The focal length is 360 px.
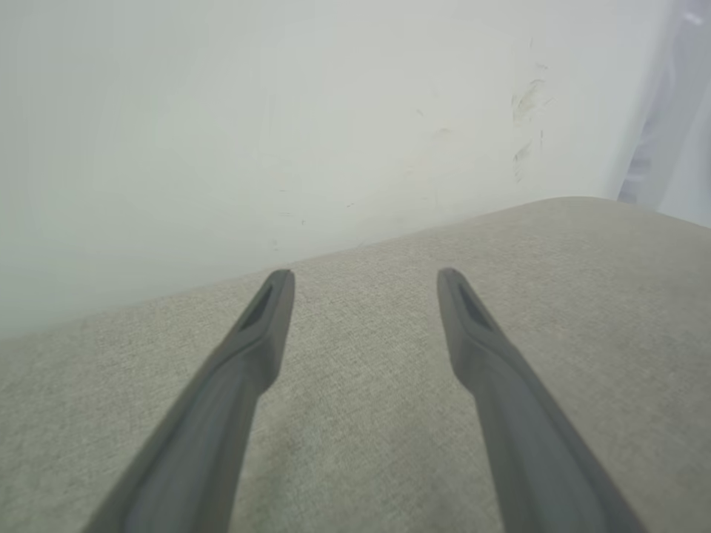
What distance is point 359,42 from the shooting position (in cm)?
40.4

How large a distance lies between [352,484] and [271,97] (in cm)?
36.9

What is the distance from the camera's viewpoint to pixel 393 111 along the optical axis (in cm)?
46.4

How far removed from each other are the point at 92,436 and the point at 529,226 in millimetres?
377

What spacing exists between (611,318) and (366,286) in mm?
159

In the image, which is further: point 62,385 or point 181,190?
point 181,190

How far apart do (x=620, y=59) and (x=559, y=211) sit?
1.665ft

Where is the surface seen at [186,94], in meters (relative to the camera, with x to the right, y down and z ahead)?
(-0.159, -0.163, 0.344)

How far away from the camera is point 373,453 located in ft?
0.473

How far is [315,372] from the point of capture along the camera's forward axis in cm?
18.3

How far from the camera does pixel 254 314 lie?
0.277ft

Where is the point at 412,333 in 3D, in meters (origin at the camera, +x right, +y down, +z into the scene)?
(0.032, 0.038, 0.209)

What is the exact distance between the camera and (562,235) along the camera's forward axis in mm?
343

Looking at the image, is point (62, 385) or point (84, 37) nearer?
point (62, 385)

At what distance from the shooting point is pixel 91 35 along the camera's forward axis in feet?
0.956

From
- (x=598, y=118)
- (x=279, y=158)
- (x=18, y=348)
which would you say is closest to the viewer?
(x=18, y=348)

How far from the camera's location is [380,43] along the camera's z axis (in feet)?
1.370

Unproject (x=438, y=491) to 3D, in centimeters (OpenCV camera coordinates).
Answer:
(3.0, 8.1, 13.1)

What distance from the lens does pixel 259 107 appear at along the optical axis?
1.252 ft

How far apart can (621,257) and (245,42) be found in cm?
40.0

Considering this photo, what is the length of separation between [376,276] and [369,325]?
0.204 feet

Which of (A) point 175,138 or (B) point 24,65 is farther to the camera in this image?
(A) point 175,138

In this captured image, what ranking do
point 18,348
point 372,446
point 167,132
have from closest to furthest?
point 372,446 < point 18,348 < point 167,132
